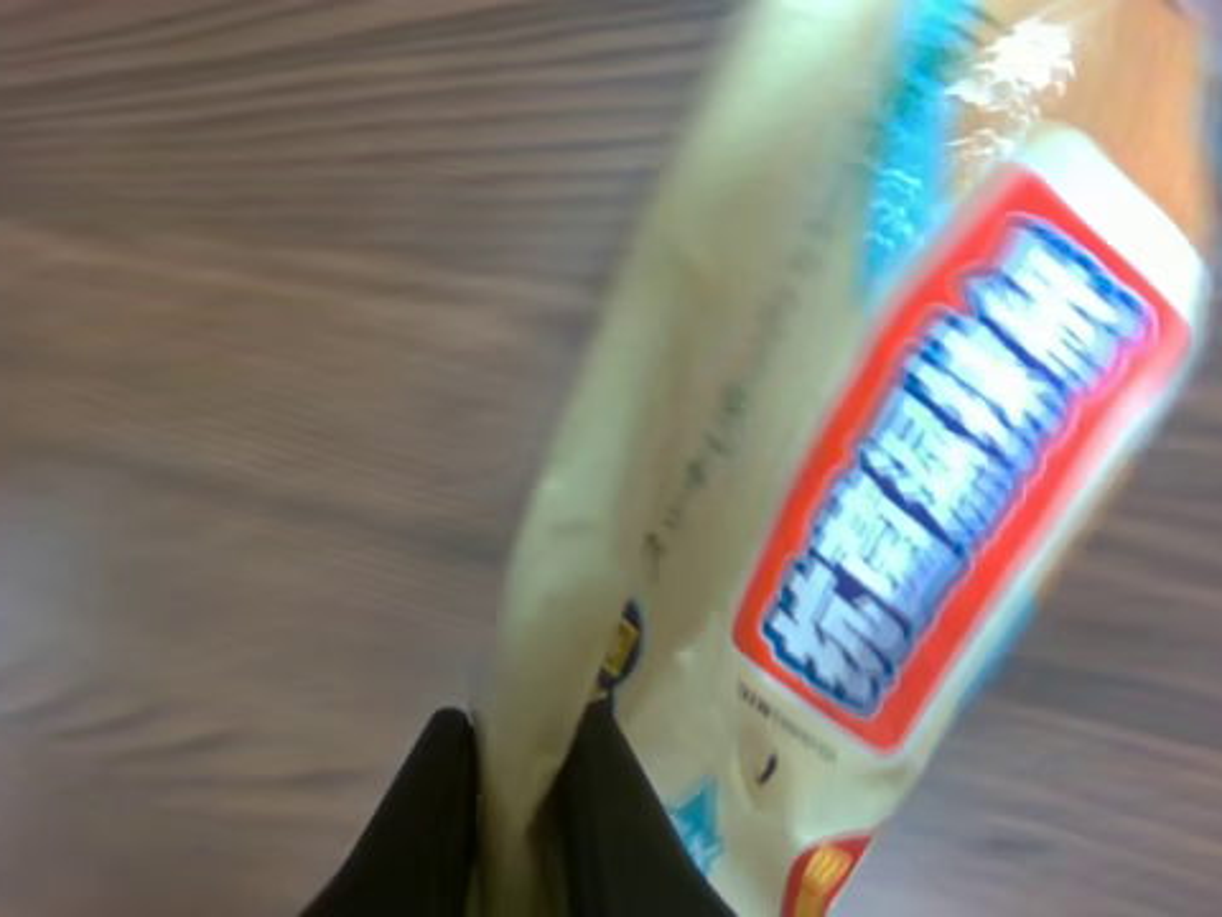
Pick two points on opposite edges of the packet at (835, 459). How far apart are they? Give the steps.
True size ≈ 12.2 cm
Edges: (586, 359), (1063, 550)
Size in pixels = √((1063 − 586)² + (550 − 359)²) = 514 px
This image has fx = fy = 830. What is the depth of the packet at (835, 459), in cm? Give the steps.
Distance = focal length × true size ÷ size in pixels = 830 × 12.2 ÷ 514 = 19.7 cm
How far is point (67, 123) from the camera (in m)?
0.253
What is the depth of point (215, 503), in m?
0.264
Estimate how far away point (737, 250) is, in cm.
20.0
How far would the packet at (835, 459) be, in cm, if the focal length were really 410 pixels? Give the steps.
Distance = focal length × true size ÷ size in pixels = 410 × 12.2 ÷ 514 = 9.7 cm
